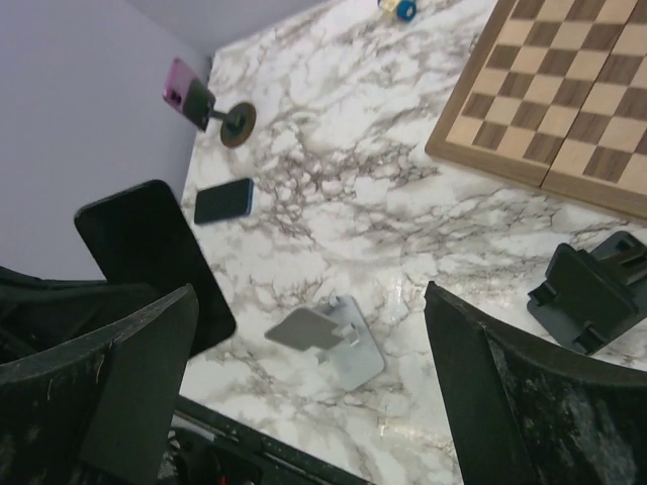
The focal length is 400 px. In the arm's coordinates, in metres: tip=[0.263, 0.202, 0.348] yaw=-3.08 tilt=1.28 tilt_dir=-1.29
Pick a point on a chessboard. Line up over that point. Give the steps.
Chessboard: pixel (544, 111)
Going straight down, the gripper lands at: (510, 348)
Error right in the image ~ 0.076 m
Error up in the image ~ 0.233 m
Image right, in the arm's axes = (cos(yaw), sin(yaw)) = (cos(-3.08), sin(-3.08)) = (-0.998, -0.062)
Image up, in the arm's axes = (-sin(yaw), cos(yaw)) = (0.062, -0.998)
Move = error right * image right + error up * image up = 0.076 * (-0.998, -0.062) + 0.233 * (0.062, -0.998) = (-0.061, -0.237) m
New position = tip + move = (0.263, 0.202) + (-0.061, -0.237) = (0.202, -0.035) m
Length of the move = sqrt((-0.061)**2 + (-0.237)**2) = 0.245 m
Lined up to begin with (within 0.02 m)? 0.245 >= 0.02, so no
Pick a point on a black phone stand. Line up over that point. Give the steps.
Black phone stand: pixel (589, 300)
Going straight down, the gripper lands at: (510, 348)
Error right in the image ~ 0.080 m
Error up in the image ~ 0.026 m
Image right, in the arm's axes = (cos(yaw), sin(yaw)) = (cos(-3.08), sin(-3.08)) = (-0.998, -0.062)
Image up, in the arm's axes = (-sin(yaw), cos(yaw)) = (0.062, -0.998)
Move = error right * image right + error up * image up = 0.080 * (-0.998, -0.062) + 0.026 * (0.062, -0.998) = (-0.078, -0.031) m
New position = tip + move = (0.263, 0.202) + (-0.078, -0.031) = (0.185, 0.171) m
Length of the move = sqrt((-0.078)**2 + (-0.031)**2) = 0.084 m
Lined up to begin with (within 0.02 m)? 0.084 >= 0.02, so no
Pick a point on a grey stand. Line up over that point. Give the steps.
Grey stand: pixel (334, 327)
Going straight down, the gripper lands at: (510, 348)
Error right in the image ~ -0.172 m
Error up in the image ~ 0.029 m
Image right, in the arm's axes = (cos(yaw), sin(yaw)) = (cos(-3.08), sin(-3.08)) = (-0.998, -0.062)
Image up, in the arm's axes = (-sin(yaw), cos(yaw)) = (0.062, -0.998)
Move = error right * image right + error up * image up = -0.172 * (-0.998, -0.062) + 0.029 * (0.062, -0.998) = (0.173, -0.018) m
New position = tip + move = (0.263, 0.202) + (0.173, -0.018) = (0.436, 0.184) m
Length of the move = sqrt(0.173**2 + (-0.018)**2) = 0.174 m
Lined up to begin with (within 0.02 m)? 0.174 >= 0.02, so no
